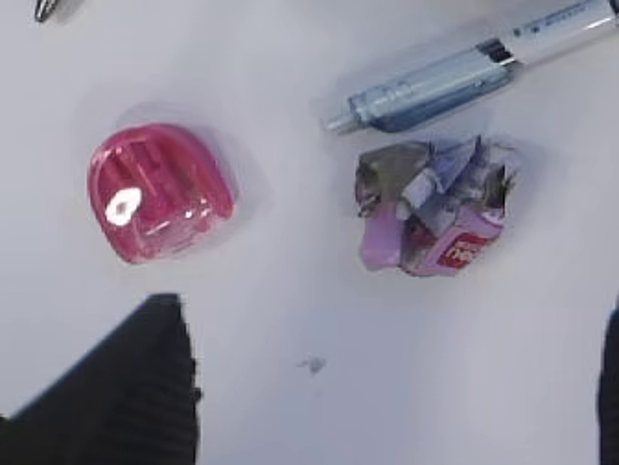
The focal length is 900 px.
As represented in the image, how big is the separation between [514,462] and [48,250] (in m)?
0.164

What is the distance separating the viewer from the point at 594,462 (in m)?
0.289

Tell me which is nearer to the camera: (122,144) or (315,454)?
(122,144)

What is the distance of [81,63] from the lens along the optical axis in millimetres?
293

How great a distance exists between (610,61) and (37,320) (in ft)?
0.660

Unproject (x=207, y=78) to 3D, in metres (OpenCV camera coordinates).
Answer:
(-0.032, -0.049, 0.287)

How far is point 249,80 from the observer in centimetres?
28.5

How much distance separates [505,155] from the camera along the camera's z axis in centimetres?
26.1

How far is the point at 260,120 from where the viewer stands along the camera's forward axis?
0.940 ft

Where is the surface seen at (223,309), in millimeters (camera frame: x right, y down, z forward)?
(-27, 24, 300)

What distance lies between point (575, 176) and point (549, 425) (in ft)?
0.261

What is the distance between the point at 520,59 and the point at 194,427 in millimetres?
173

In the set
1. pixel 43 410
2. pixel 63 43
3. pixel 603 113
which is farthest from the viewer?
pixel 63 43

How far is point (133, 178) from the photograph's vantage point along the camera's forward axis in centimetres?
27.7

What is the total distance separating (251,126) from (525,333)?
0.108 m

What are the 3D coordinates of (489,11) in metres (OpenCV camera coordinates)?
(0.055, -0.067, 0.268)

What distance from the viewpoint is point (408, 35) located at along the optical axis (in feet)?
0.897

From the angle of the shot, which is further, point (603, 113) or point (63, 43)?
point (63, 43)

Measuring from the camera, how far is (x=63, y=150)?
29.9cm

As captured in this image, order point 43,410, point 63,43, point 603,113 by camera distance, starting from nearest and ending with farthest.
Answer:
point 43,410
point 603,113
point 63,43

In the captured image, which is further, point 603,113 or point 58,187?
point 58,187

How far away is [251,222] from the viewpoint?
0.293 meters

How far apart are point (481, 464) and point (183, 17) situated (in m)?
0.170
